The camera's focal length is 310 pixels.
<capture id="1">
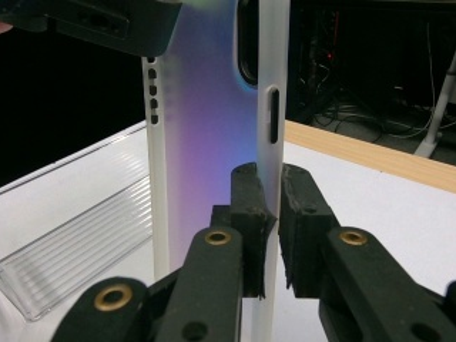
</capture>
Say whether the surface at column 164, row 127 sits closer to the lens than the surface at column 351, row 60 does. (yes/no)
Yes.
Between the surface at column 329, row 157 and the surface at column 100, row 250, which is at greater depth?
The surface at column 329, row 157.
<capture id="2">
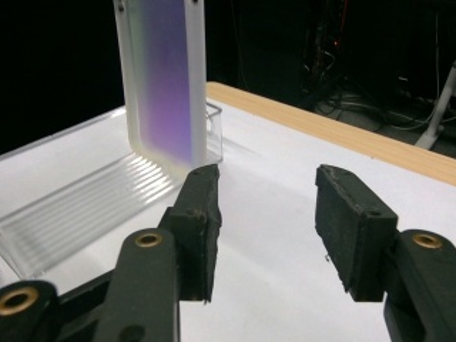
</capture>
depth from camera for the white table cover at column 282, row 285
26.1 cm.
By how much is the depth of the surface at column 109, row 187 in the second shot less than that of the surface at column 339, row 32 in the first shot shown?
138.0 cm.
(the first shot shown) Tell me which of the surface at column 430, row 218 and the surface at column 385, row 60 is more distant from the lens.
The surface at column 385, row 60.
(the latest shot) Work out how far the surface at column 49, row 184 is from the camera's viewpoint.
38.7 cm.
